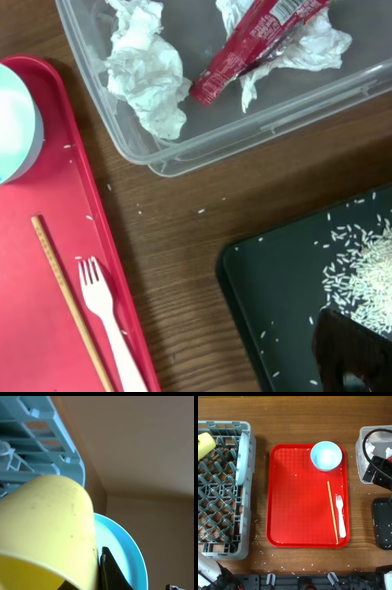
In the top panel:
How much reach is still needed along the approach axis to get level with the red sachet near column 256, row 39? No need to be exact. Tell me briefly. 10 in from the fingertips.
Up or down, going by the wrist camera, to point the end effector at the red sachet near column 256, row 39? Tell me briefly. Up, toward the red sachet near column 256, row 39.
Side of the red sachet near column 256, row 39 with respect to the end effector: left or right? Tell me briefly. Right, that's it.
